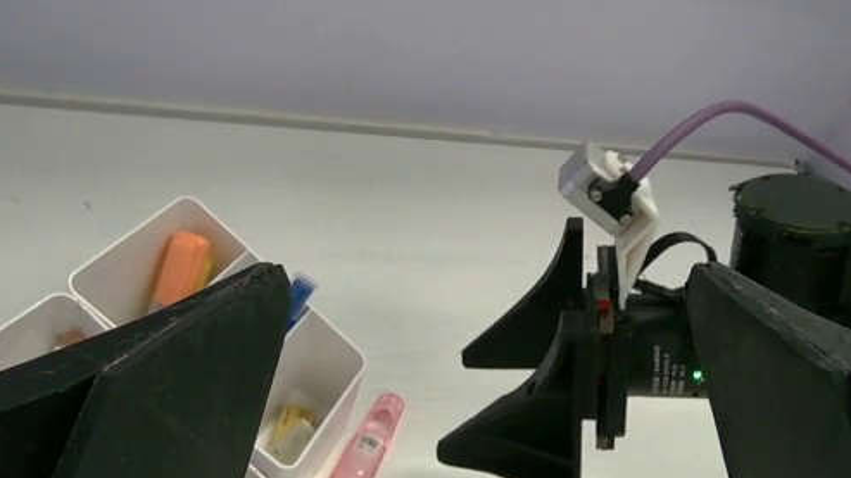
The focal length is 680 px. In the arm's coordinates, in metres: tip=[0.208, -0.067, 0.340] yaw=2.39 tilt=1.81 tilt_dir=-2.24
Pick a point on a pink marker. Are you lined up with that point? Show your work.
Pink marker: pixel (353, 477)
Where the gripper would land if lowered vertically: below the image
Offset right in the image ≈ -0.005 m
Offset up in the image ≈ 0.135 m
Image right, in the arm's axes = (cos(yaw), sin(yaw)) = (cos(2.39), sin(2.39)) = (-0.731, 0.683)
Image up, in the arm's axes = (-sin(yaw), cos(yaw)) = (-0.683, -0.731)
Move = offset right · image right + offset up · image up = -0.005 · (-0.731, 0.683) + 0.135 · (-0.683, -0.731) = (-0.089, -0.102) m
New position = tip + move = (0.208, -0.067) + (-0.089, -0.102) = (0.119, -0.169) m
Distance to move = √((-0.089)² + (-0.102)²) = 0.135 m
Lined up (within 0.02 m)? 0.135 ≥ 0.02, so no
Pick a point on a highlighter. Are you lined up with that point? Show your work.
Highlighter: pixel (187, 259)
Where the gripper would land if lowered vertically: below the image
Offset right in the image ≈ -0.129 m
Offset up in the image ≈ 0.186 m
Image right, in the arm's axes = (cos(yaw), sin(yaw)) = (cos(2.39), sin(2.39)) = (-0.731, 0.683)
Image up, in the arm's axes = (-sin(yaw), cos(yaw)) = (-0.683, -0.731)
Move = offset right · image right + offset up · image up = -0.129 · (-0.731, 0.683) + 0.186 · (-0.683, -0.731) = (-0.033, -0.224) m
New position = tip + move = (0.208, -0.067) + (-0.033, -0.224) = (0.175, -0.291) m
Distance to move = √((-0.033)² + (-0.224)²) = 0.226 m
Lined up (within 0.02 m)? 0.226 ≥ 0.02, so no
